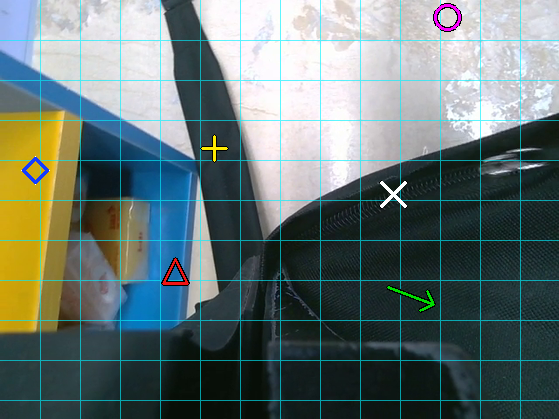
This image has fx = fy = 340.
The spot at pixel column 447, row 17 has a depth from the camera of 0.271 meters.
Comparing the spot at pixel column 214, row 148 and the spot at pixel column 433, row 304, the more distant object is the spot at pixel column 214, row 148.
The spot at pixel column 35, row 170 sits 0.163 meters from the camera.
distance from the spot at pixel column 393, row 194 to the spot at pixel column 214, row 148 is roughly 0.203 meters
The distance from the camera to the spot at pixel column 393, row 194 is 0.130 meters.
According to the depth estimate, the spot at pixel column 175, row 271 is 0.285 meters from the camera.
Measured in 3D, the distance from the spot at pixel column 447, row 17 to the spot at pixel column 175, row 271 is 0.304 meters.
